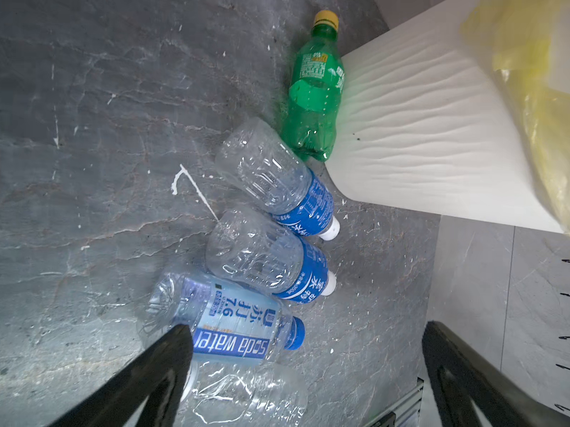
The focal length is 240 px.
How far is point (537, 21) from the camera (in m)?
0.160
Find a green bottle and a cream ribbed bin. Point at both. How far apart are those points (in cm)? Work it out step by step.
Green bottle: at (313, 96), depth ≈ 25.2 cm
Cream ribbed bin: at (429, 141), depth ≈ 22.7 cm
Difference across the image ≈ 12.1 cm
Depth difference = 25.2 - 22.7 = 2.5 cm
Straight-line distance = √(difference across the image² + depth difference²) = √(12.1² + 2.5²) = 12.4 cm
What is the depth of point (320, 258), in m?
0.263
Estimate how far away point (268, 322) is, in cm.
21.9
